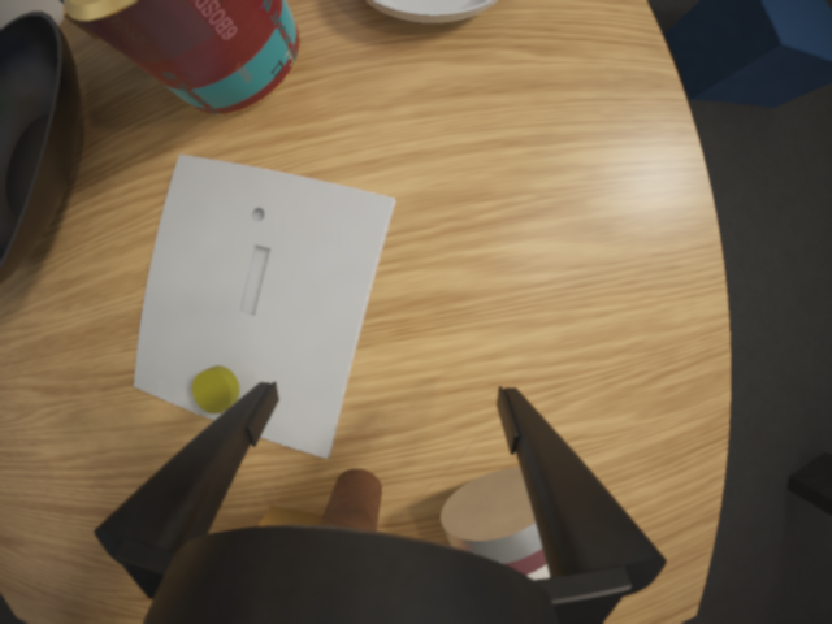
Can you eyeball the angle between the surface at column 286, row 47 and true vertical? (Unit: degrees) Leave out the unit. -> 0
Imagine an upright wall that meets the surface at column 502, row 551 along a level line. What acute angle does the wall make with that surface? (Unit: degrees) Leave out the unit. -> 78
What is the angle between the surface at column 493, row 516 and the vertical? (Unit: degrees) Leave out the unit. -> 0
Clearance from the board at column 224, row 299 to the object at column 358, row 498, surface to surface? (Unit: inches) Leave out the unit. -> 0.5
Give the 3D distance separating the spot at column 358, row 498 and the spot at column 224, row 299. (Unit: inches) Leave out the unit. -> 4.5
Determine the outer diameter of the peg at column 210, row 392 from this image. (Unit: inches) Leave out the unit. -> 0.9
